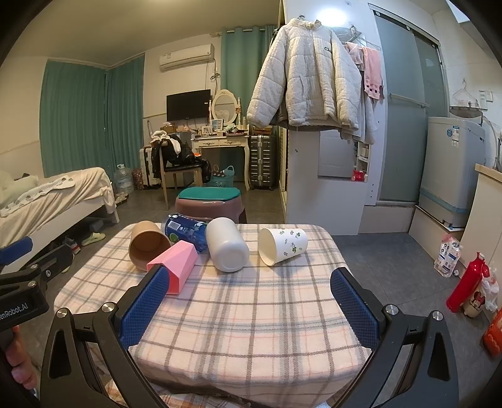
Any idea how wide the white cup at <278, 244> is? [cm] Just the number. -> 5.8
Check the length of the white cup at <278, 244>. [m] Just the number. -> 0.096
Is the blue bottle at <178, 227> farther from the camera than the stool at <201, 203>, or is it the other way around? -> stool
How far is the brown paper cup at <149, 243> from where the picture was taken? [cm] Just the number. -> 39.5
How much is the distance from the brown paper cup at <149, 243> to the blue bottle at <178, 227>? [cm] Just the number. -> 9.0
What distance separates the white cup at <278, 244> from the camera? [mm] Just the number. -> 330
